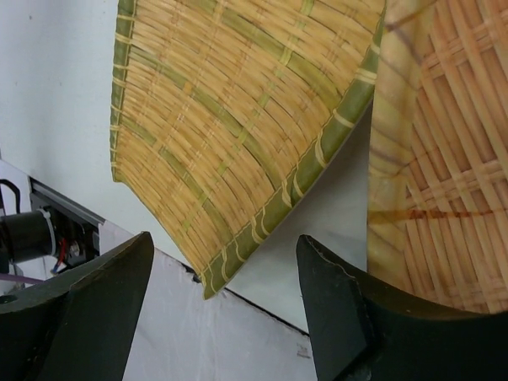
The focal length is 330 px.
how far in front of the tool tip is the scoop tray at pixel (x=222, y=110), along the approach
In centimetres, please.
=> About 7.7 cm.
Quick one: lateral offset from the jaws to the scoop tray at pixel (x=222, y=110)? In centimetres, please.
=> Left 0.3 cm.
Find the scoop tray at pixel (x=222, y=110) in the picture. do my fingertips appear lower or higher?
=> Lower.
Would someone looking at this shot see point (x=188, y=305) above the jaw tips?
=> No.
